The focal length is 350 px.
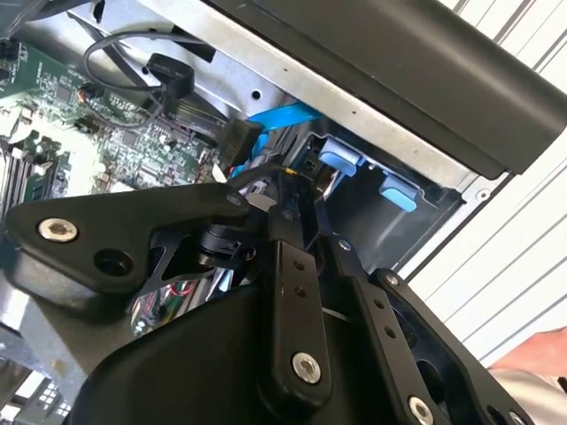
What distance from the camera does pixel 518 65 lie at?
120mm

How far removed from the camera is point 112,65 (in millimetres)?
279

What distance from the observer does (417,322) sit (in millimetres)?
104

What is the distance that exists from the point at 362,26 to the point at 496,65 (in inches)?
1.92

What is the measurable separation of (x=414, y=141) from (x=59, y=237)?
114 millimetres

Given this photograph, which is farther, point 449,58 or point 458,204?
point 458,204

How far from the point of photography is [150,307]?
0.964 feet

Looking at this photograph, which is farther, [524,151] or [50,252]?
[524,151]

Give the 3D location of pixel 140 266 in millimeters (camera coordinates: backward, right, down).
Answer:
(-72, -29, 11)

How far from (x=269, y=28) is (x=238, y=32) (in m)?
0.010

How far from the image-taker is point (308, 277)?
0.091m

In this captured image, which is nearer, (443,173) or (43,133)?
(443,173)

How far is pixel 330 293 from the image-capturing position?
11.0 cm

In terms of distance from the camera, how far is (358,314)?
9.1cm

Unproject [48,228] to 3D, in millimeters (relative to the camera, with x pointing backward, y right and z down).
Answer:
(-68, -46, 4)

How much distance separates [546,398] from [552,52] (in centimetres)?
64.7

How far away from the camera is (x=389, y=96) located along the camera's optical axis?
12.1 cm

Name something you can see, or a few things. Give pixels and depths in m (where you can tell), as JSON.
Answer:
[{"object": "loose black connector", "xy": [240, 139], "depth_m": 0.108}, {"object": "blue wire", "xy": [283, 114]}]
